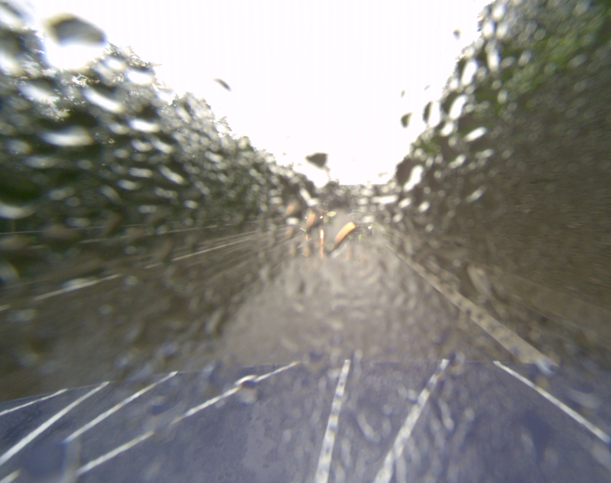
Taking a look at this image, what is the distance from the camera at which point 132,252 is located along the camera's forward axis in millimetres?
11612

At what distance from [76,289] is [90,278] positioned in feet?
3.37

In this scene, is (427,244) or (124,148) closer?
(427,244)

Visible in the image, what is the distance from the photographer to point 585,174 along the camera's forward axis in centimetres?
391

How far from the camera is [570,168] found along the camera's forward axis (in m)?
4.21

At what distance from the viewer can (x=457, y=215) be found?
885 centimetres

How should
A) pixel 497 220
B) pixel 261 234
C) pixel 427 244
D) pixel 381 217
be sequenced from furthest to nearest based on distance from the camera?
pixel 381 217, pixel 261 234, pixel 427 244, pixel 497 220

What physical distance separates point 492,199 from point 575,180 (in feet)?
8.88

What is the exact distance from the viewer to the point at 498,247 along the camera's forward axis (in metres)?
6.06

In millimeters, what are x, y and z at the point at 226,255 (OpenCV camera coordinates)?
(-3139, 498, 12697)

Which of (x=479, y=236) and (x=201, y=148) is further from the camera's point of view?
(x=201, y=148)

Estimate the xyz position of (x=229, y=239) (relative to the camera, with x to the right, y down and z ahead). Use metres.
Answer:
(-4.39, -0.21, 18.33)

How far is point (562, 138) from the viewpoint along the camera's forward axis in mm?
4554

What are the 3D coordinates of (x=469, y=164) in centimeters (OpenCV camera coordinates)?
(552, -257, 886)

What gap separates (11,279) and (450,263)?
1068 centimetres

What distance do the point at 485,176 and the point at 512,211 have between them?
6.67 feet

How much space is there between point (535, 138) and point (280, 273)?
703cm

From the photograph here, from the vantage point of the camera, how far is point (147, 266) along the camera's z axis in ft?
35.4

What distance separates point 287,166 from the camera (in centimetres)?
7770

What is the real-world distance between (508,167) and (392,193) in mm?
21078

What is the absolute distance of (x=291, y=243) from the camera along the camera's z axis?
15.7 meters

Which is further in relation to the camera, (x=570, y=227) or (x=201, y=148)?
(x=201, y=148)

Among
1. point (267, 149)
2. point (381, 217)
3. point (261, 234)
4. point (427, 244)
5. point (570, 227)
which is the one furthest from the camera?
point (267, 149)
